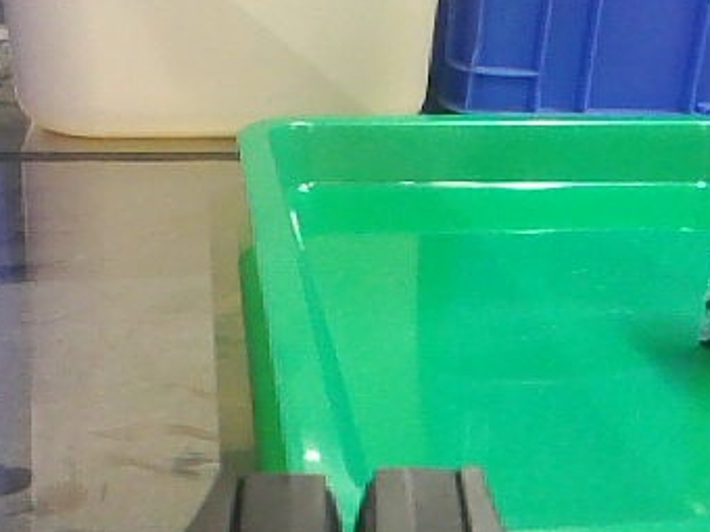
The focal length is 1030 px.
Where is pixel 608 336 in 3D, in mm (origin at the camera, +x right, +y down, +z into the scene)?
(86, 24, 348)

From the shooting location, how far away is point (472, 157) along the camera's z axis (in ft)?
1.611

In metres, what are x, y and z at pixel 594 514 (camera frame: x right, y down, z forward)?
(0.060, 0.063, 0.259)

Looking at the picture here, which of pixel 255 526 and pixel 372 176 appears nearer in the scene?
pixel 255 526

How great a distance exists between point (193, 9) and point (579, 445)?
0.322 meters

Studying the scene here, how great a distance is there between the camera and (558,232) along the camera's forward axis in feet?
1.451

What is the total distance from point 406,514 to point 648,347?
0.258 metres

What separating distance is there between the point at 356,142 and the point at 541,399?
0.673 ft

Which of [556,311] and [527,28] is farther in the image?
[527,28]

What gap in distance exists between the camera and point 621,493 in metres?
0.266

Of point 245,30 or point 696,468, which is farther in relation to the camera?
point 245,30

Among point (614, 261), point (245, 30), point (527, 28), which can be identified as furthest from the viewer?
point (527, 28)

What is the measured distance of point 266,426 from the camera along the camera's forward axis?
0.850 ft

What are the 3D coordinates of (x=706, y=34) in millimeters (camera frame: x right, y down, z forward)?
(200, -132, 591)

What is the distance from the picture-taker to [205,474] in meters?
0.265

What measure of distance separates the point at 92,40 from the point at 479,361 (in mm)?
288

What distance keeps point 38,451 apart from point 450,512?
19.5cm

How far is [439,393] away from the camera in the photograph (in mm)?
310

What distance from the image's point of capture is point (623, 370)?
327mm

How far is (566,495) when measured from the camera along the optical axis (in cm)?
26.5

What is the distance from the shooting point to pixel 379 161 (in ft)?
1.586

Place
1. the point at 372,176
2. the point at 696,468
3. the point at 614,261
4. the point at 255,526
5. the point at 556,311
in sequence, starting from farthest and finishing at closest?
the point at 372,176, the point at 614,261, the point at 556,311, the point at 696,468, the point at 255,526

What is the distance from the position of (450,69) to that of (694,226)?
0.650ft
